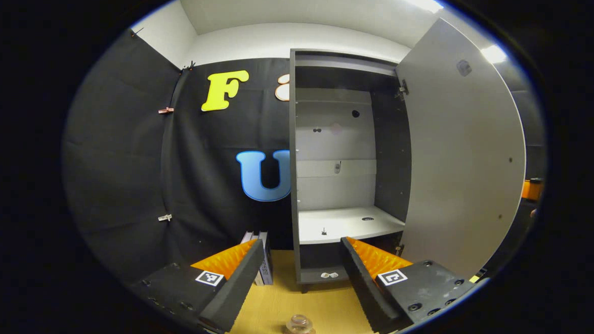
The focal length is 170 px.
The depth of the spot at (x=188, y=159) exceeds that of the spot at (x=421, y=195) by 18 inches.
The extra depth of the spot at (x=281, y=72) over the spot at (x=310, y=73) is 15 inches.
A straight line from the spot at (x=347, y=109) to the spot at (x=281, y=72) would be 21 inches long.
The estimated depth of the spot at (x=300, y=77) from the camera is 20 inches.
